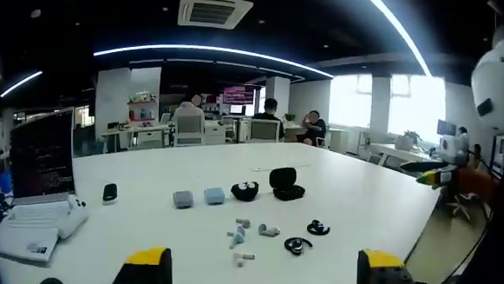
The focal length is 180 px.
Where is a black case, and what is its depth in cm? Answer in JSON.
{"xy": [282, 177], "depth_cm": 51.2}
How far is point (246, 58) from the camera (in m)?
4.63
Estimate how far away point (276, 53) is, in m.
3.96
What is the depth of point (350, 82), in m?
4.79
